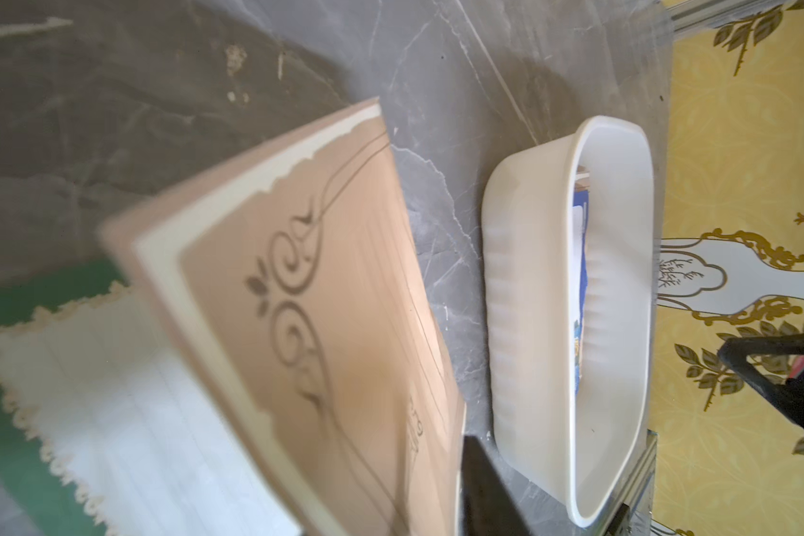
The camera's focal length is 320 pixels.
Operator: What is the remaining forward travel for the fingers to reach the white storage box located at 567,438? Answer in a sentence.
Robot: The fingertips would draw even with the white storage box located at 567,438 after a forward move of 2.3 in.
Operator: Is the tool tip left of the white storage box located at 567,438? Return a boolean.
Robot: true
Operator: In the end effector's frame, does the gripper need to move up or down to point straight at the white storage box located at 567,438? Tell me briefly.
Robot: Move down.
